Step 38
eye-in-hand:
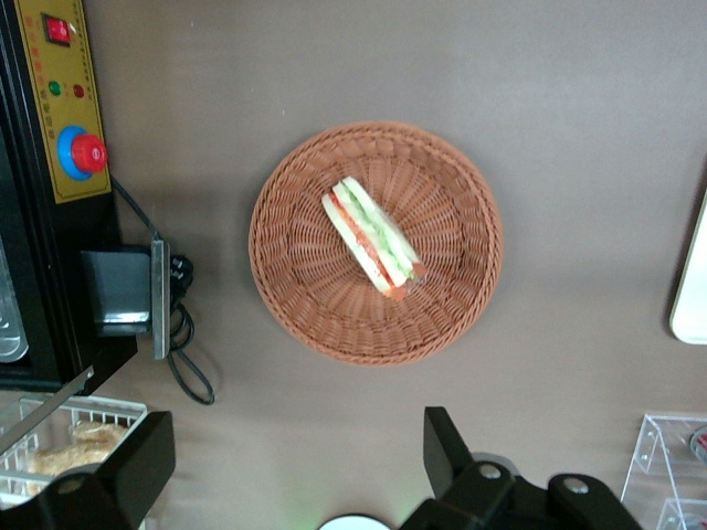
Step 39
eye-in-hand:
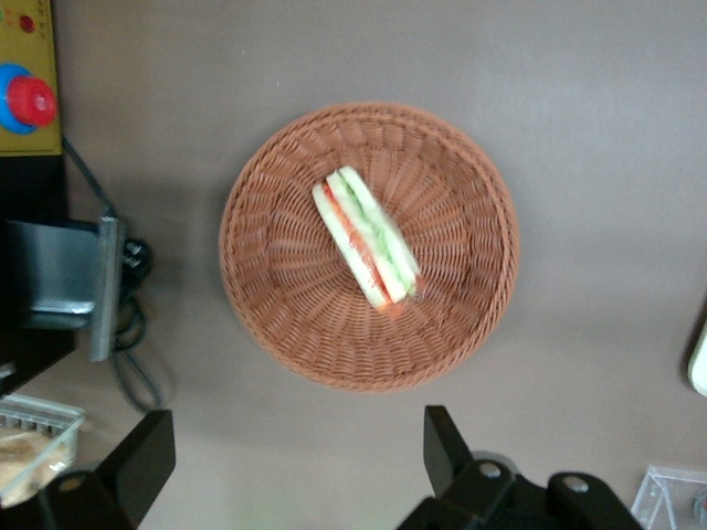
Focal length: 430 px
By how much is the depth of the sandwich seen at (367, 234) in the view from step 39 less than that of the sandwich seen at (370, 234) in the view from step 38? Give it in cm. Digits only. 7.6
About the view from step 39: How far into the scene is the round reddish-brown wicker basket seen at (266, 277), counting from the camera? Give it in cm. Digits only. 47.1
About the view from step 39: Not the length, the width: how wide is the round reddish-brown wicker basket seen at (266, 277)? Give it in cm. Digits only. 28.9
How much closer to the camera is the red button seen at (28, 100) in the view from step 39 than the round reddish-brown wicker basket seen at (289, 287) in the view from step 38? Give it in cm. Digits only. 17.1
